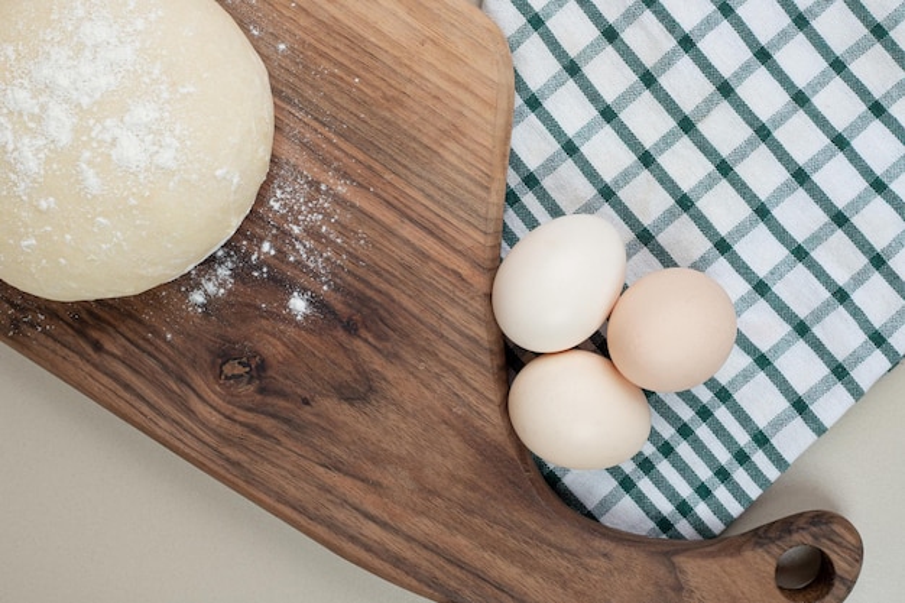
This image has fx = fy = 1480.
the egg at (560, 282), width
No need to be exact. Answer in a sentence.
From the image, the width of the egg at (560, 282) is estimated at 44 mm.
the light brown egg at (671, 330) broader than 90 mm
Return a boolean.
False
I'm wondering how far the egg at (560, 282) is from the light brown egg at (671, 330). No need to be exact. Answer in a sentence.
In the real scene, the light brown egg at (671, 330) and the egg at (560, 282) are separated by 45 mm, point to point.
